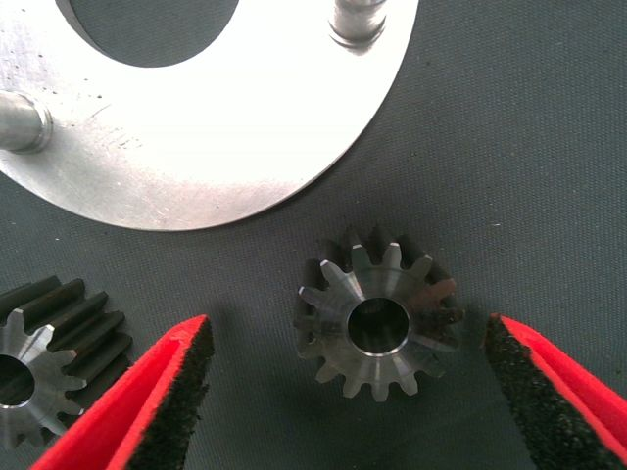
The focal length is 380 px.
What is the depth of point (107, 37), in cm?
10.2
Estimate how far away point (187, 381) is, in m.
0.078
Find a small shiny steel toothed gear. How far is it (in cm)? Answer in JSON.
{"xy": [377, 310], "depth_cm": 11.2}
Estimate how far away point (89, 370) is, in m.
0.101
